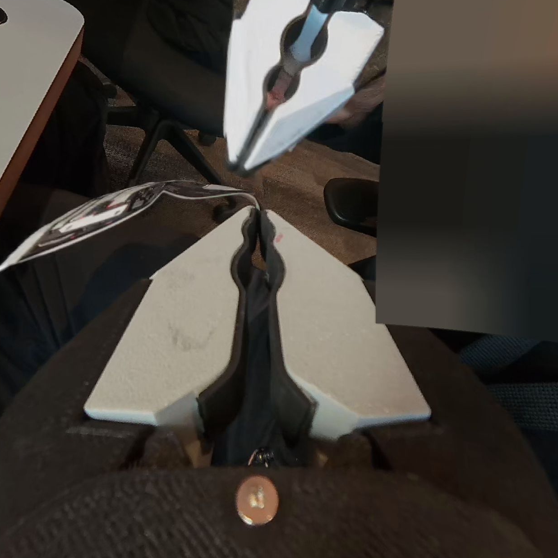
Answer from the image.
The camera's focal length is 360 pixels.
Of the two, the spot at (82, 272) and the spot at (197, 463), which is closest to the camera?
A) the spot at (197, 463)
B) the spot at (82, 272)
A
Is the spot at (344, 275) less than 7 centimetres away from where the picture was taken?
A) No
B) Yes
A
Tell me how far into the scene the spot at (351, 404) sits, measured from the camera.
A) 3 centimetres
B) 2 centimetres
C) 1 centimetre
D) 7 centimetres
D
For this image, is the camera closer to the spot at (62, 295) or not, when compared with the spot at (198, 374)?
A) Yes
B) No
B
How far from the camera would you say the spot at (187, 378) is?
A) 7 centimetres
B) 3 centimetres
A
